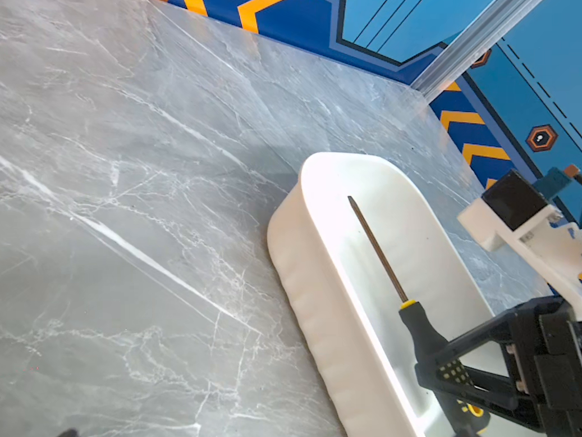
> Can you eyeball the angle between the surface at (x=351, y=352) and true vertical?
approximately 8°
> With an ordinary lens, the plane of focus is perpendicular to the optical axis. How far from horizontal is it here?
approximately 52°
